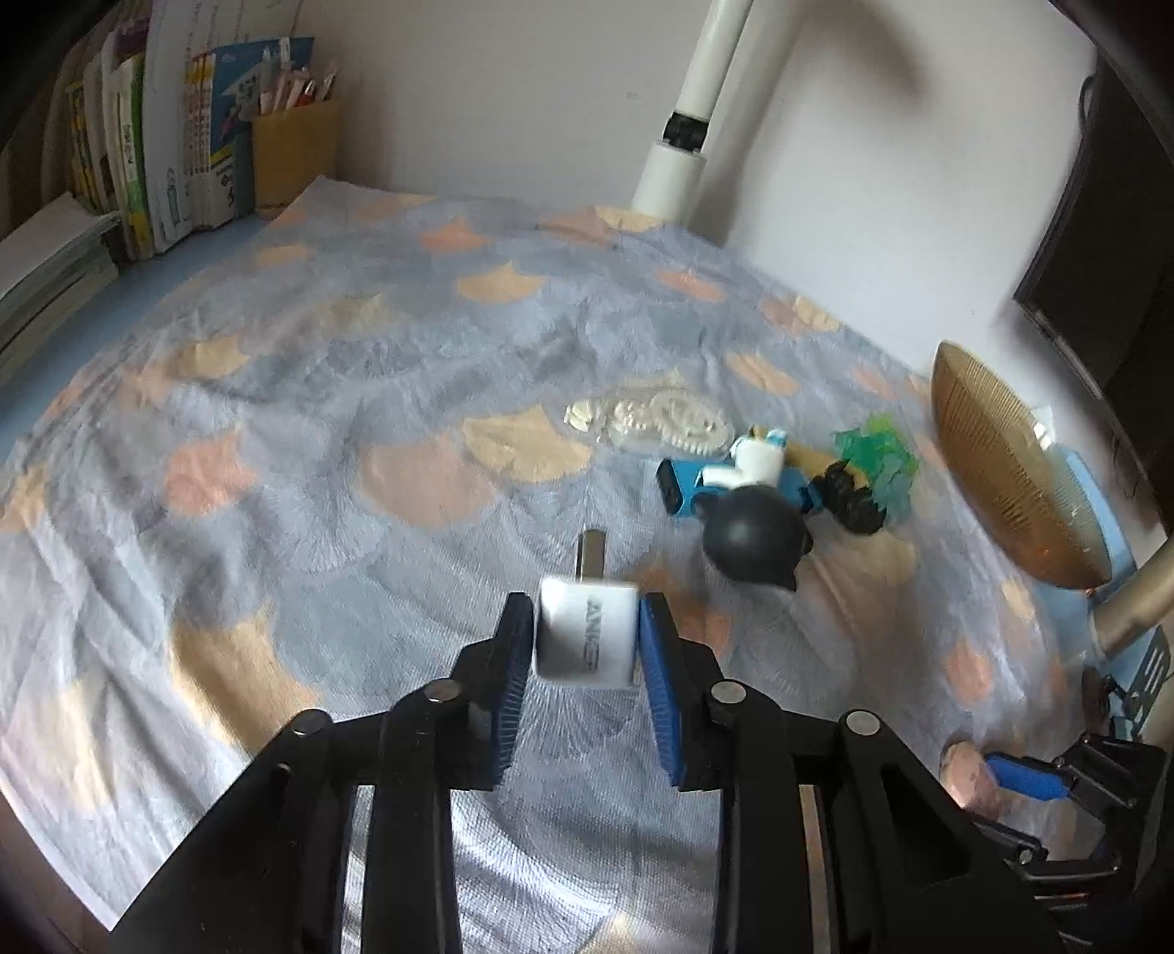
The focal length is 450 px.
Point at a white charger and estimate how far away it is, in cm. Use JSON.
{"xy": [588, 643], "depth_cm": 11.2}
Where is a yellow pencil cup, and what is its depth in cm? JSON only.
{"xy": [294, 158], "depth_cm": 28.8}
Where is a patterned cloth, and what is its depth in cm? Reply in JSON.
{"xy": [367, 368], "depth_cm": 19.9}
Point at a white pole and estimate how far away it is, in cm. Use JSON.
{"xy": [683, 147], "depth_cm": 26.4}
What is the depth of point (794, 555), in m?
0.152
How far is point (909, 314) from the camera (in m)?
0.373
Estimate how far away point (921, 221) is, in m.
0.296
